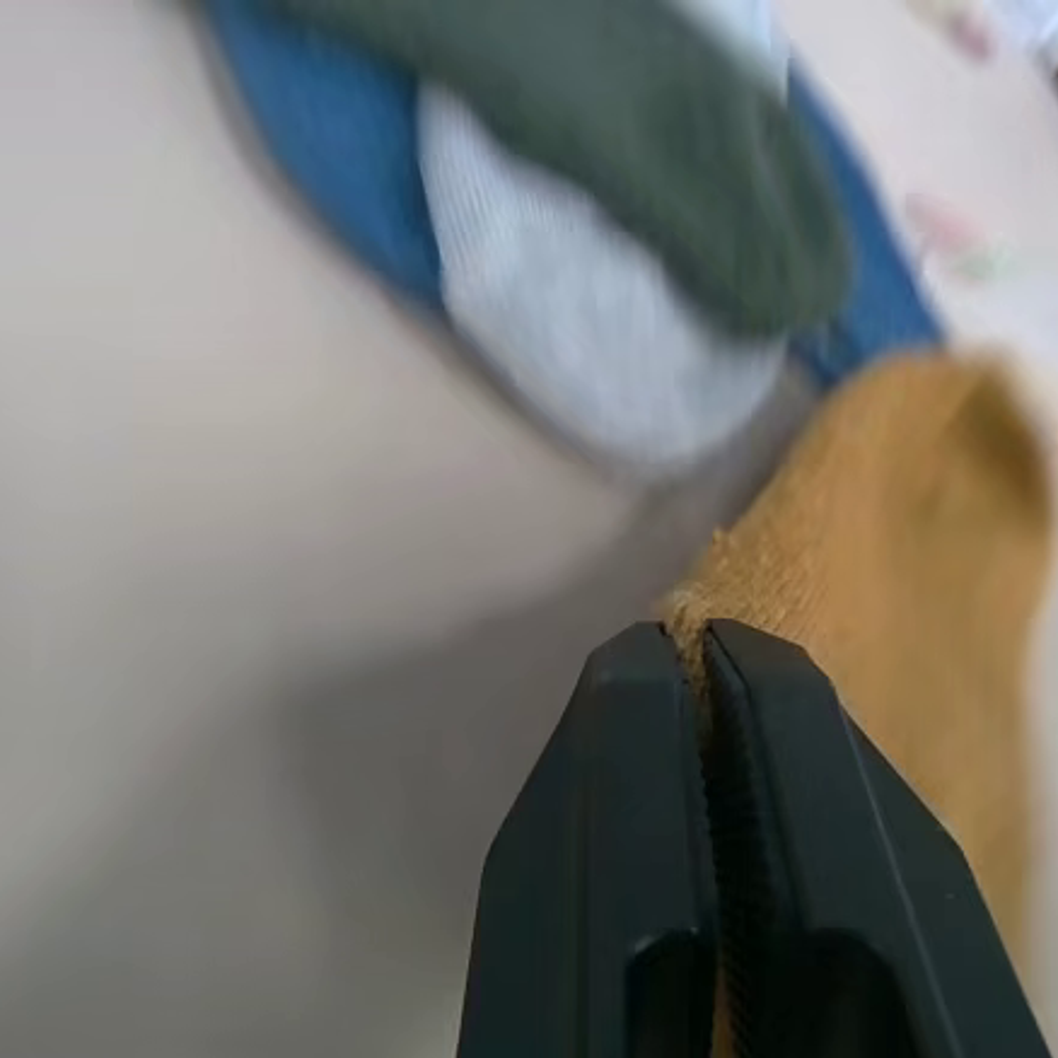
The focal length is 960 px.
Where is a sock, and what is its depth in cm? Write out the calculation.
Position in the image: (561, 300)
Endpoints: (428, 203), (730, 433)
Size in pixels = sqrt((730 - 428)^2 + (433 - 203)^2) = 380 px
Actual size: about 5.9 cm
Distance from the camera = focal length * actual size / size in pixels = 960 * 5.9 / 380 = 14.9 cm
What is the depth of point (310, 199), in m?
0.131
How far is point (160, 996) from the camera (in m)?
0.079
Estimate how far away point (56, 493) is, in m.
0.093
